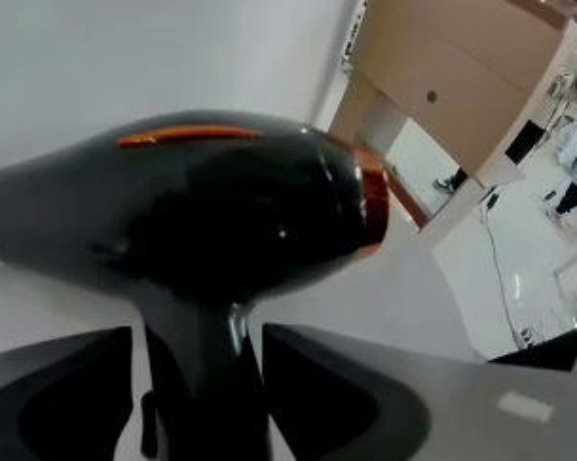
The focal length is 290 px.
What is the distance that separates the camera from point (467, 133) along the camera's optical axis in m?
0.879

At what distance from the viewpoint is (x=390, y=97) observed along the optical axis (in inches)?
43.51

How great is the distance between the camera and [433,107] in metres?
0.968

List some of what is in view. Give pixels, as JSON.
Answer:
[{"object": "hair dryer", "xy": [171, 209]}]

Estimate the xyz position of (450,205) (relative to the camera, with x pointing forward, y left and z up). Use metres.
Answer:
(0.985, -0.564, 0.073)

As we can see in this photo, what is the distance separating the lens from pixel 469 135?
2.868 feet

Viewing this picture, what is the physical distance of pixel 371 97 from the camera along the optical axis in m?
1.177

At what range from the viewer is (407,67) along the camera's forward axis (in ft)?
3.366

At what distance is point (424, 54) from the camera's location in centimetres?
96.4

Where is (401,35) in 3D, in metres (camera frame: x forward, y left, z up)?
(1.017, -0.497, 0.756)

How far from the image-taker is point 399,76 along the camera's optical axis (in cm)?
105.8
